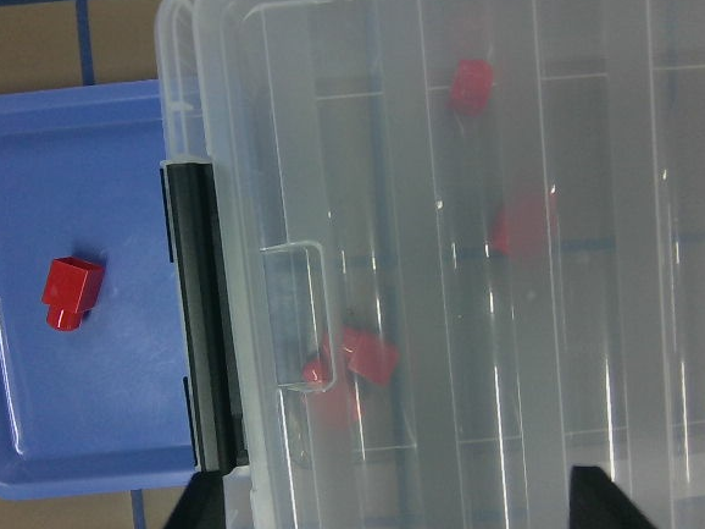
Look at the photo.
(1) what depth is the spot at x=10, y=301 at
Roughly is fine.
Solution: 48 cm
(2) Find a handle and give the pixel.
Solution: x=206, y=324
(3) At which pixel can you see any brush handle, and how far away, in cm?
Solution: brush handle not visible
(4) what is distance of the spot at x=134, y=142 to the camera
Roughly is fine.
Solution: 47 cm
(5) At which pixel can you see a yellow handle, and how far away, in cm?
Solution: no yellow handle visible
